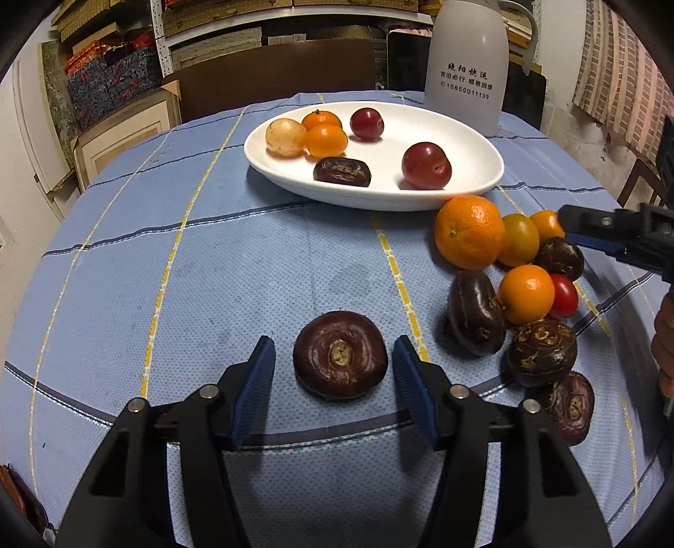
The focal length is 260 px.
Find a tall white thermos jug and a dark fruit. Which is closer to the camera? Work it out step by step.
Tall white thermos jug: pixel (466, 73), depth ≈ 25.2 cm
Dark fruit: pixel (340, 356), depth ≈ 10.5 cm
Depths: 10.5 < 25.2
Closer: dark fruit
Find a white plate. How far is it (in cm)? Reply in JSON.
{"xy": [474, 157], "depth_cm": 23.0}
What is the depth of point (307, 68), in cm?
79.5
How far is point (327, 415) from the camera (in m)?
0.107
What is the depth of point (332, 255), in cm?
16.5
